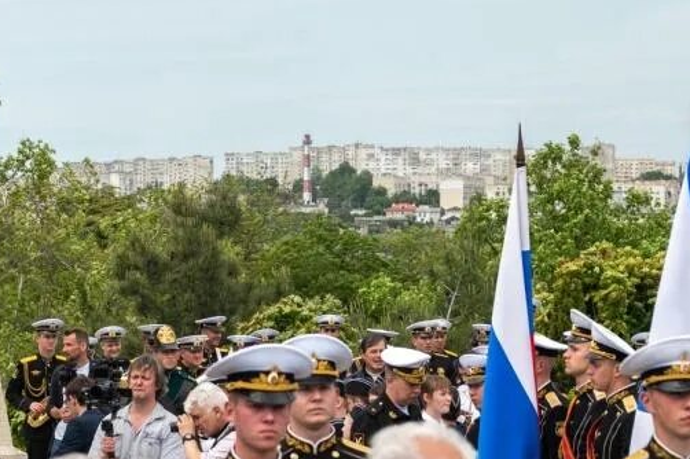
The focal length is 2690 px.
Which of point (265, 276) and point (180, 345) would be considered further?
point (265, 276)

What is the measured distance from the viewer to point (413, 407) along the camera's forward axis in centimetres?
1855

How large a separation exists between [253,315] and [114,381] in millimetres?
23928

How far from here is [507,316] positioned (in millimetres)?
10912

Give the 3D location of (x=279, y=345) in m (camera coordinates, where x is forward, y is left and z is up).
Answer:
(9.70, 0.23, -0.42)

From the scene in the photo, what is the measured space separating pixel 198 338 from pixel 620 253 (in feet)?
80.5

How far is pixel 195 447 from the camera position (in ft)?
50.2

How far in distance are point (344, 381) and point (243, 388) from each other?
32.1 ft

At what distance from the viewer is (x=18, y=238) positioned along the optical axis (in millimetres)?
38349

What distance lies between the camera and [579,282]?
1735 inches

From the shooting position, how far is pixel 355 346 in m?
33.1

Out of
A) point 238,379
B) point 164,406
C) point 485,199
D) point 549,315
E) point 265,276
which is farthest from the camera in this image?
point 485,199

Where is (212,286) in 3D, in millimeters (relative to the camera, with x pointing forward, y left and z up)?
(44279, 2180, -939)

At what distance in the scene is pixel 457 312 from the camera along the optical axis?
53931 mm

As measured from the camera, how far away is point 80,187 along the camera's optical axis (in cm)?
4225

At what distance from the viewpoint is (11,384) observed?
22.3 metres

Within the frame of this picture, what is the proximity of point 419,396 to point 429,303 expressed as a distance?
113ft

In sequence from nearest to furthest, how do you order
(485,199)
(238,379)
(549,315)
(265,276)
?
(238,379), (549,315), (265,276), (485,199)

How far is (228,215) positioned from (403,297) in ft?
26.2

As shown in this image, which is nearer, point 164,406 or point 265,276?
point 164,406

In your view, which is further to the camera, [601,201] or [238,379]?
[601,201]

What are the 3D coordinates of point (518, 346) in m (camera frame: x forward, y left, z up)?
(10.81, -0.69, -0.47)

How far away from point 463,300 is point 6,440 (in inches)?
1348
